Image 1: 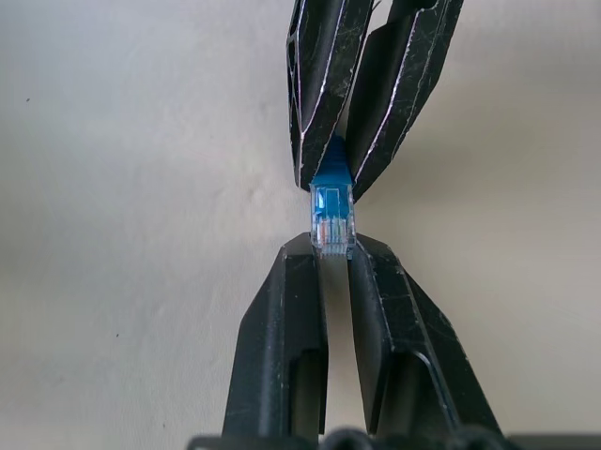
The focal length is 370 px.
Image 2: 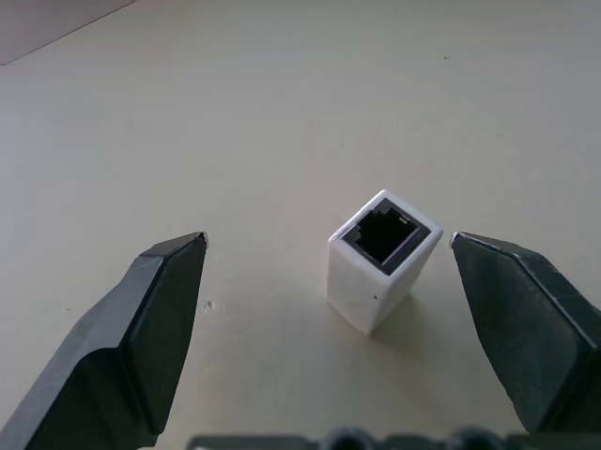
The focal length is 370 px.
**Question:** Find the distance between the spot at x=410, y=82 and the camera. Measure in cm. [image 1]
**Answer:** 7.9 cm

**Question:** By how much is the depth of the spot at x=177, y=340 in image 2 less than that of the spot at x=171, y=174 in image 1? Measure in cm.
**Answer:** 3.3 cm

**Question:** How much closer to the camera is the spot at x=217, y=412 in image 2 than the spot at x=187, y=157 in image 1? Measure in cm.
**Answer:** 2.3 cm

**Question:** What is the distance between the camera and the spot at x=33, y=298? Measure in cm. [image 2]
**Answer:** 11.4 cm

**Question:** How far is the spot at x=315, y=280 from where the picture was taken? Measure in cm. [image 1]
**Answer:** 7.6 cm

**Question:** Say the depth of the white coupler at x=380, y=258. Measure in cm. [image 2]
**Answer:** 8.6 cm

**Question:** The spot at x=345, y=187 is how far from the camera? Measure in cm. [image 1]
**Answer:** 9.5 cm

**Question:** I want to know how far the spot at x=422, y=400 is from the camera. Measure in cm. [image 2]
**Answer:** 9.3 cm

